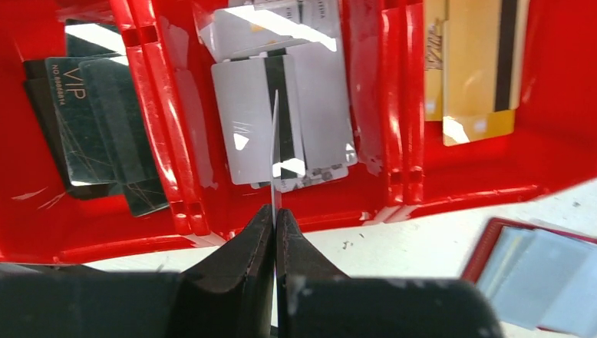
depth at the spot at 232,34: 21.4 cm
depth at the spot at 85,65: 20.6 cm
depth at the spot at 253,301: 7.3 cm
depth at the spot at 483,70: 23.1 cm
depth at the spot at 540,60: 22.3 cm
depth at the spot at 535,133: 23.5 cm
the spot at 202,39 depth estimate: 21.6 cm
